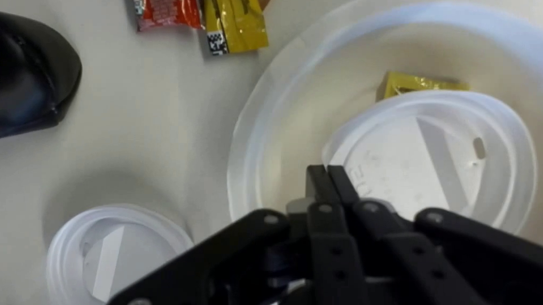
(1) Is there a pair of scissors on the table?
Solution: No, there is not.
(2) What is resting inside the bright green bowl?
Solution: The bowl is white, not green; it holds a lid and a yellow packet.
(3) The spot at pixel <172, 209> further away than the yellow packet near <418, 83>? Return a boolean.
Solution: true
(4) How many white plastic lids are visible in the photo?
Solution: There are two white plastic lids.
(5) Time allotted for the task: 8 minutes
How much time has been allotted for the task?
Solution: The time allotted for the task is 8 minutes.
